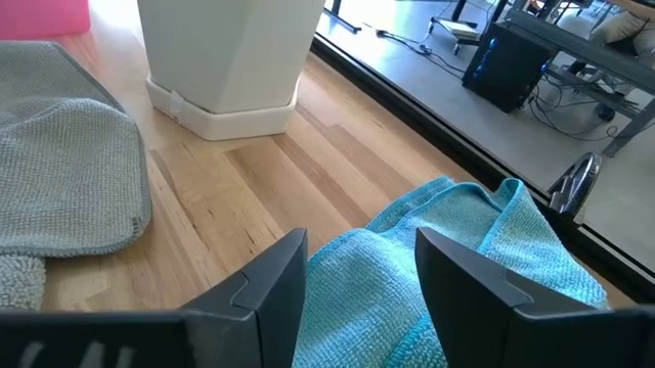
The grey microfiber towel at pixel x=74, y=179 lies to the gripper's left.
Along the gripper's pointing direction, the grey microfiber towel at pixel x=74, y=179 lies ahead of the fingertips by 3.4in.
